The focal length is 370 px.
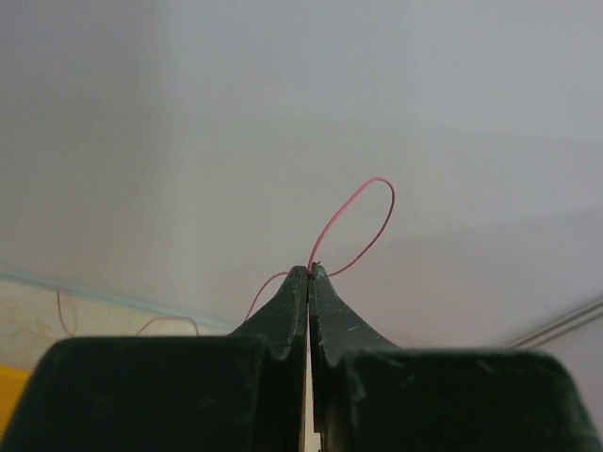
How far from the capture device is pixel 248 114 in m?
0.432

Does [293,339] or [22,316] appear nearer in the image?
[293,339]

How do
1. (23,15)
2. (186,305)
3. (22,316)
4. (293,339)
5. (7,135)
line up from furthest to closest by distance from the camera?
(186,305), (22,316), (7,135), (23,15), (293,339)

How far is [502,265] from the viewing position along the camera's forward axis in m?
0.715

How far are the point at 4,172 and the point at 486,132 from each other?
61.7cm

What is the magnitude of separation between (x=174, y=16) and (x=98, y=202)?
0.275 metres

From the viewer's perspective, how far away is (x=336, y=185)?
1.717ft

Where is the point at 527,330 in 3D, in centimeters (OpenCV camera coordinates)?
(56.9, 26.7, 93.9)

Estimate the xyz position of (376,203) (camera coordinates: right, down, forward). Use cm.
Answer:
(10.6, -3.4, 55.8)

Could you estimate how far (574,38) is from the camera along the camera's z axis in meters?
0.408

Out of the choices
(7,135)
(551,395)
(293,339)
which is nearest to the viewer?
(551,395)

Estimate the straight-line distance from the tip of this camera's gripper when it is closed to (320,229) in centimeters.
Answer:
43.7

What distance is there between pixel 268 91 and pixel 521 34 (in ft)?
0.933

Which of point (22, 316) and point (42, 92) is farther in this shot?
point (22, 316)

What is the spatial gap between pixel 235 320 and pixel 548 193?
61.0 centimetres

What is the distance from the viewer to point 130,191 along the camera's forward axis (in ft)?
1.615

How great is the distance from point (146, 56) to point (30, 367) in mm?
452

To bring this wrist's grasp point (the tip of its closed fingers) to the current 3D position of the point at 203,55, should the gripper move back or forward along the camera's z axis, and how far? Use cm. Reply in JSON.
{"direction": "forward", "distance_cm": 22.9}

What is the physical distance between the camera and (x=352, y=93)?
1.402 ft

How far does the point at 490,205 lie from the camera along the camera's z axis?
589 millimetres

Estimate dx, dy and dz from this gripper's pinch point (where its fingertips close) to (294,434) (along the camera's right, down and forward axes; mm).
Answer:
(-3, 23, -76)

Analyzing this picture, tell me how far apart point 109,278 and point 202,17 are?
0.451 meters

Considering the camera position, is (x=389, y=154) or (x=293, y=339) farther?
(x=389, y=154)

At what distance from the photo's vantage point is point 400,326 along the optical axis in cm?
84.6

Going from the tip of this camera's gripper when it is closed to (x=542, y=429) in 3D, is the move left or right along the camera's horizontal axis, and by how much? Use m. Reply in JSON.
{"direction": "right", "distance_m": 0.018}

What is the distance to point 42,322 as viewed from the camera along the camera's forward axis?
551 millimetres

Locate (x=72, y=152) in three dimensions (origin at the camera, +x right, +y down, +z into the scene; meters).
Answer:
(-0.283, -0.090, 0.440)
